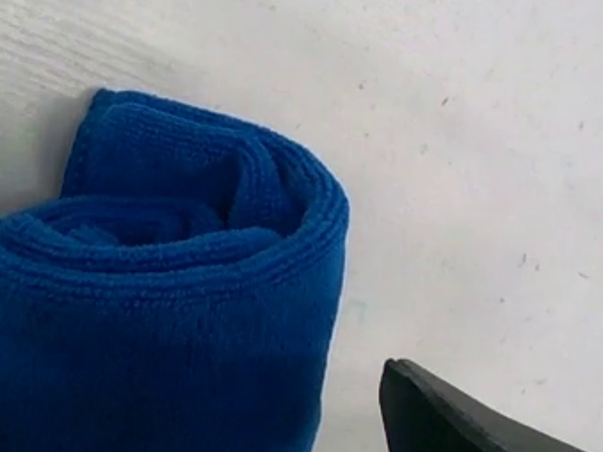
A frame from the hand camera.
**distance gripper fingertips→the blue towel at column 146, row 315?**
3.6 centimeters

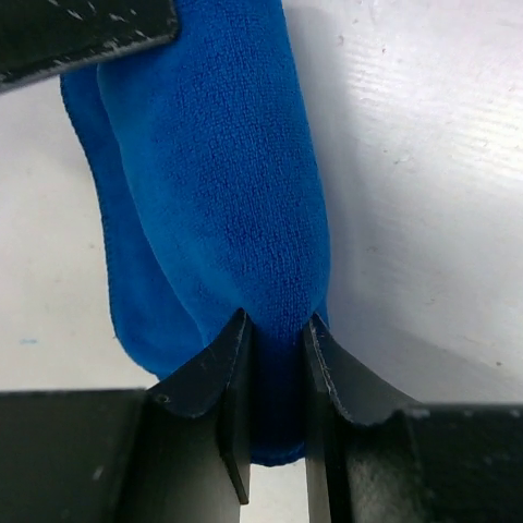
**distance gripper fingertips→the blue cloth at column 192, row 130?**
6.8 centimeters

